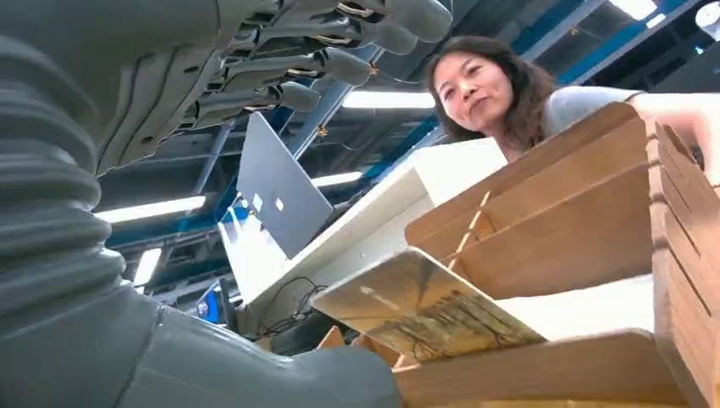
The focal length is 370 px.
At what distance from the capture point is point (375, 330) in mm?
119

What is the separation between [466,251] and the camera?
0.184 metres

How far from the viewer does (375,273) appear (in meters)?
0.094

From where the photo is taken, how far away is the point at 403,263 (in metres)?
0.087

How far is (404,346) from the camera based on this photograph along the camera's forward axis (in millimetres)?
122
